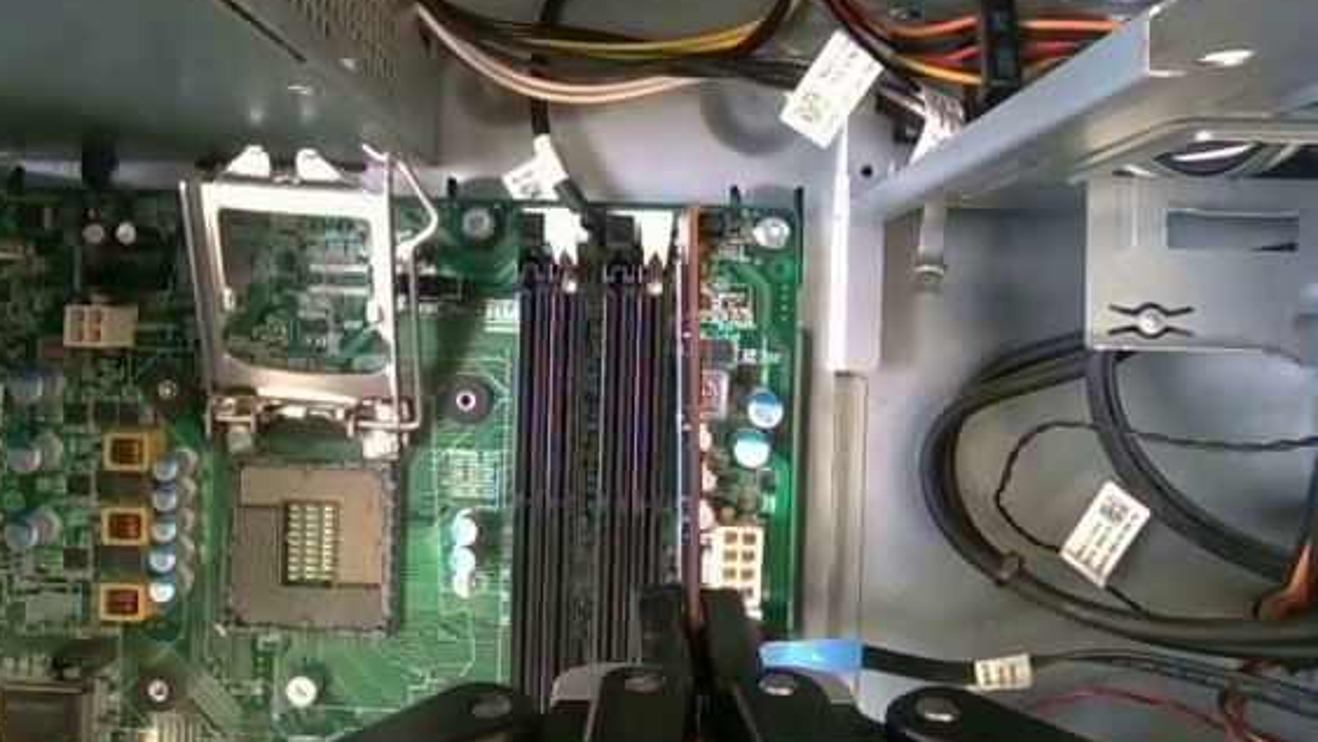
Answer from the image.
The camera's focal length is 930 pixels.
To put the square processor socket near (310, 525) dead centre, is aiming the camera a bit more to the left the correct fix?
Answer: yes
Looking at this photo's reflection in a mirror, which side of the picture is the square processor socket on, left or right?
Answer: right
